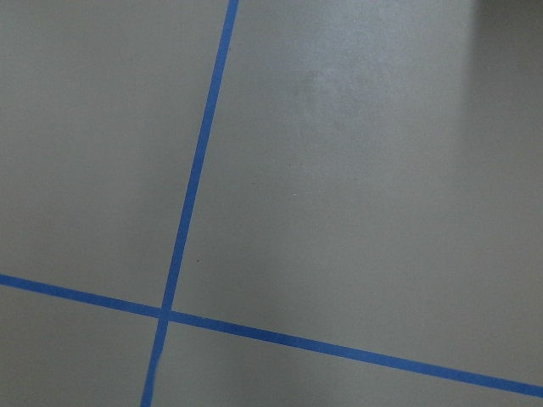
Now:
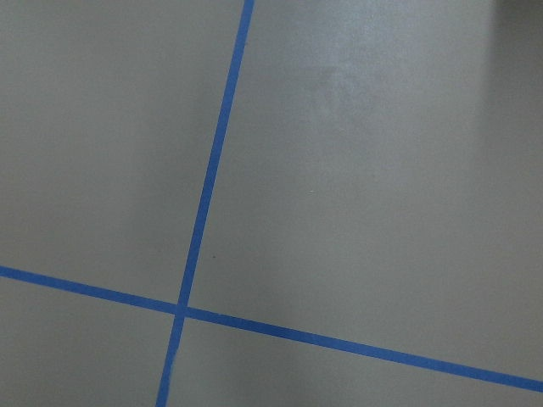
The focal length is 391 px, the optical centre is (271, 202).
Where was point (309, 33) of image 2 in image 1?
[291, 38]
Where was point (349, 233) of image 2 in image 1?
[333, 236]
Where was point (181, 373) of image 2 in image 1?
[165, 377]
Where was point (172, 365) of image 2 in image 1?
[156, 370]
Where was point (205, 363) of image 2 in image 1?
[189, 367]
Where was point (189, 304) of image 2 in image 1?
[173, 308]
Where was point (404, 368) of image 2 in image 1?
[388, 370]
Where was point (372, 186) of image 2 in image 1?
[354, 188]
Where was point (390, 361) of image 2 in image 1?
[374, 363]
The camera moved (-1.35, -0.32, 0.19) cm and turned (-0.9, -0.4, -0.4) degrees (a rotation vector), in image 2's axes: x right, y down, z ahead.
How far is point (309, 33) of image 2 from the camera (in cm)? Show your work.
In image 1: (291, 38)
Lens distortion: small
With the camera's turn undone = (291, 38) rotated by (0.9, 0.4, 0.4) degrees = (295, 31)
Parallax in x = 295 - 309 = -14 px
Pixels from centre = 295 - 271 = 24 px
Depth = (focal length * move right - pixels from centre * move ahead) / parallax = (391 * (-1.35) - 24 * 0.19) / (-14) = (-527.85 - 4.56) / (-14) = -532.41 / (-14) = 38.0 cm
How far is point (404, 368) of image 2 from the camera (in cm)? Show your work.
In image 1: (388, 370)
Lens distortion: small
With the camera's turn undone = (388, 370) rotated by (0.9, 0.4, 0.4) degrees = (389, 364)
Parallax in x = 389 - 404 = -15 px
Pixels from centre = 389 - 271 = 118 px
Depth = (focal length * move right - pixels from centre * move ahead) / parallax = (391 * (-1.35) - 118 * 0.19) / (-15) = (-527.85 - 22.42) / (-15) = -550.27 / (-15) = 36.7 cm
